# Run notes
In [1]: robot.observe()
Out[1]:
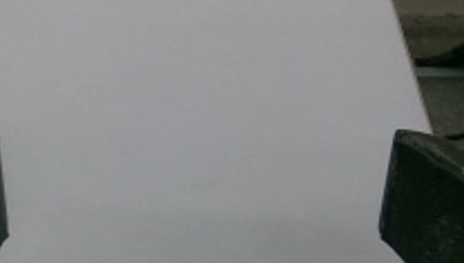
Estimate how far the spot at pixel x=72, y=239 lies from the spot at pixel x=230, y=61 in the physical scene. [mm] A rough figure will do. 119
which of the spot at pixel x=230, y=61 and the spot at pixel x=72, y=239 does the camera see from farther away spot at pixel x=230, y=61
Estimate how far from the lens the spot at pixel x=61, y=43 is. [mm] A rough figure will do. 266
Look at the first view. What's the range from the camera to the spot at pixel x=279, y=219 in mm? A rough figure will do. 165
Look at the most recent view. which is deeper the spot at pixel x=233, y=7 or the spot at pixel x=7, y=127 spot at pixel x=233, y=7
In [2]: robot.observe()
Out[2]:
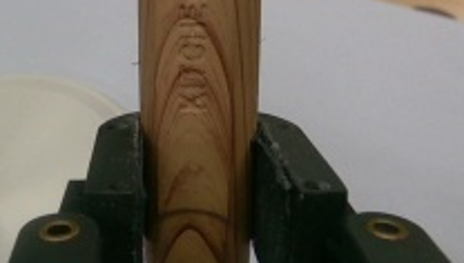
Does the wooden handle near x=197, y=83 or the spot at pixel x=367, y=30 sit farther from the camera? spot at pixel x=367, y=30
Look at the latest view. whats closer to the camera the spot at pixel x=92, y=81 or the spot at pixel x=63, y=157 spot at pixel x=63, y=157
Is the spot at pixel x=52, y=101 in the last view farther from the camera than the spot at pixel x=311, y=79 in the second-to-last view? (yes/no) Yes.
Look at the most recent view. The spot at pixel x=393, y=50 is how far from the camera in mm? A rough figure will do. 344
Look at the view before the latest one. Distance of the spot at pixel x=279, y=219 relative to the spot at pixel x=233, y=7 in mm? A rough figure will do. 154
